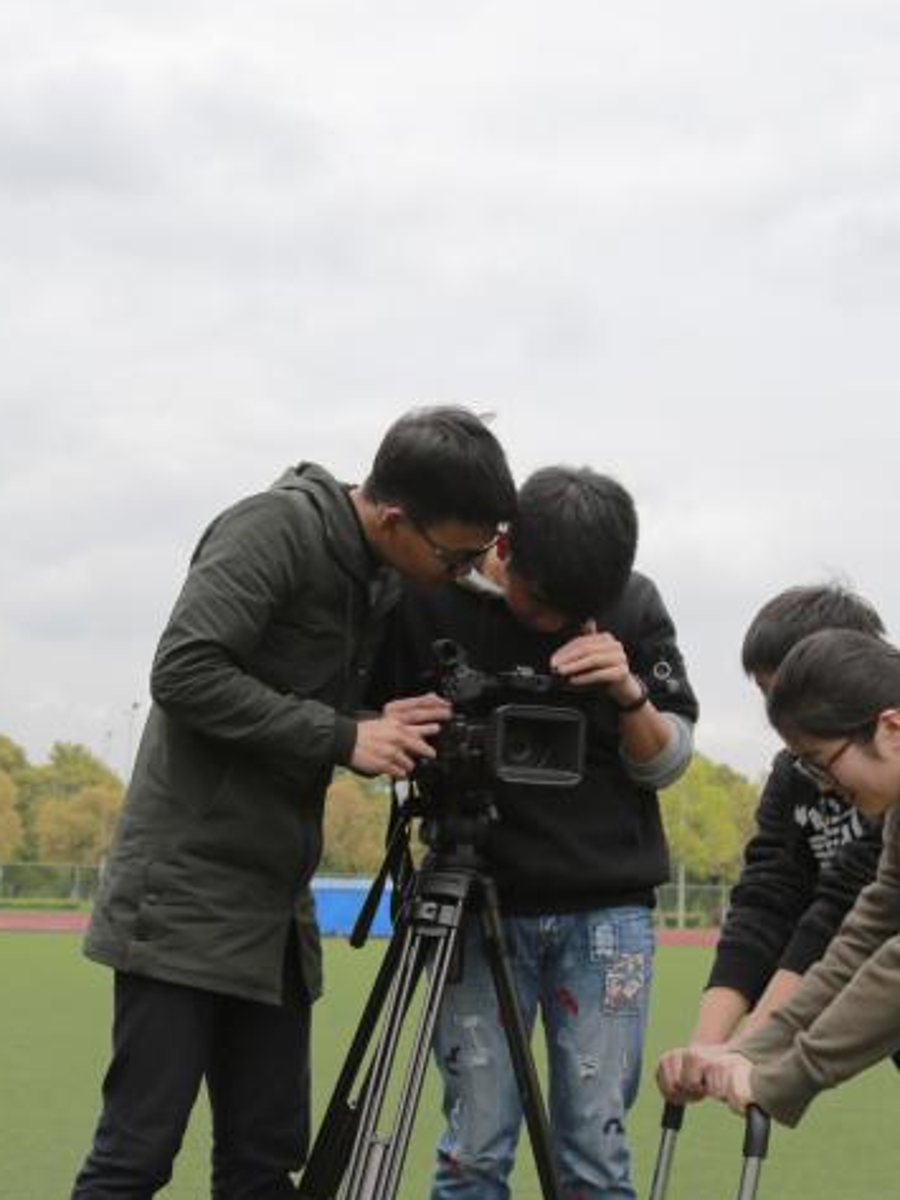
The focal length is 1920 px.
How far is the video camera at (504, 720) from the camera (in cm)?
325.6
